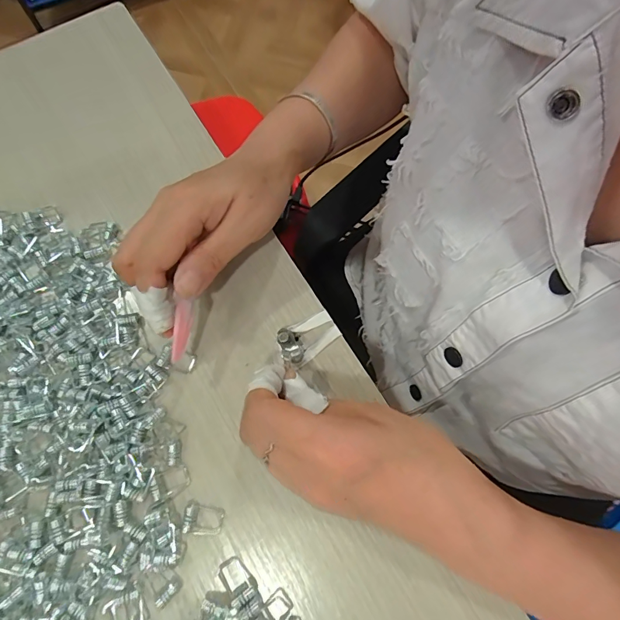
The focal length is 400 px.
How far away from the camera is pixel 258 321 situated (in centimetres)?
26.8

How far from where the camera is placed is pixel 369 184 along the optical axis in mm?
411

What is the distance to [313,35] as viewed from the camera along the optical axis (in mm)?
1518

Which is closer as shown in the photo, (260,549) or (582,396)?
(582,396)

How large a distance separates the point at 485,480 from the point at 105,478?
0.207 meters

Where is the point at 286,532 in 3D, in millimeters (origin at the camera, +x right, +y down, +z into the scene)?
(-14, 132, 235)

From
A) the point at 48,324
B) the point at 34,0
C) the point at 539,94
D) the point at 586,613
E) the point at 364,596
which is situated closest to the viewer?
the point at 539,94

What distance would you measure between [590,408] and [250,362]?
7.33 inches

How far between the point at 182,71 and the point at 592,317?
4.880ft

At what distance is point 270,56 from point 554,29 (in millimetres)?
1545

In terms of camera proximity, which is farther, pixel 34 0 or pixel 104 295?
pixel 34 0

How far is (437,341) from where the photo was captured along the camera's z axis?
0.272 metres

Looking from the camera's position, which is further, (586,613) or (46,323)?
(46,323)

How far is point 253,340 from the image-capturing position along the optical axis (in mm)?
264

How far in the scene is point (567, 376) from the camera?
0.628ft

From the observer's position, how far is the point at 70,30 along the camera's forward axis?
33.8 centimetres

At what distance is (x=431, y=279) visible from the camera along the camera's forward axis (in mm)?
252

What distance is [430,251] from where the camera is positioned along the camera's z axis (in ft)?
0.788

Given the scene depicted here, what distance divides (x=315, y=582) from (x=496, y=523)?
0.110 m

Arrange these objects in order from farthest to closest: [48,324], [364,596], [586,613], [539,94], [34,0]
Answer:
[34,0] → [48,324] → [364,596] → [586,613] → [539,94]

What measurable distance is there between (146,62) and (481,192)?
381 mm

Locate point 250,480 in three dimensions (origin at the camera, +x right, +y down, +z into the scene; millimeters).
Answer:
(-37, 104, 243)

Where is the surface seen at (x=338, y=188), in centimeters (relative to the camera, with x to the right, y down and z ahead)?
(3.1, -13.3, 43.2)
